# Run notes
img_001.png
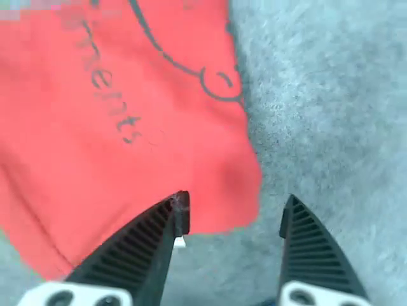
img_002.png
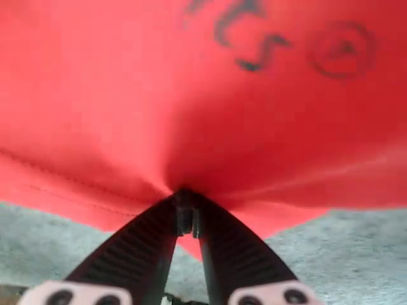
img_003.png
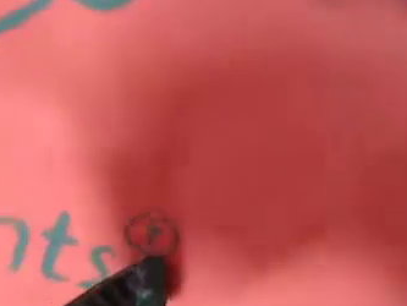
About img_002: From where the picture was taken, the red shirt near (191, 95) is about 95 mm away.
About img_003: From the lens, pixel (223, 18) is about 110 mm away.
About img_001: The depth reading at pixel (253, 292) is 243 mm.
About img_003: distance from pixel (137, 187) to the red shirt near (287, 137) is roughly 35 mm
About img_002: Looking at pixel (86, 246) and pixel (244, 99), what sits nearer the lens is pixel (244, 99).
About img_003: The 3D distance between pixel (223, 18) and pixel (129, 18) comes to 19 mm.
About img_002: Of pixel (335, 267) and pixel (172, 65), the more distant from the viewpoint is pixel (335, 267).
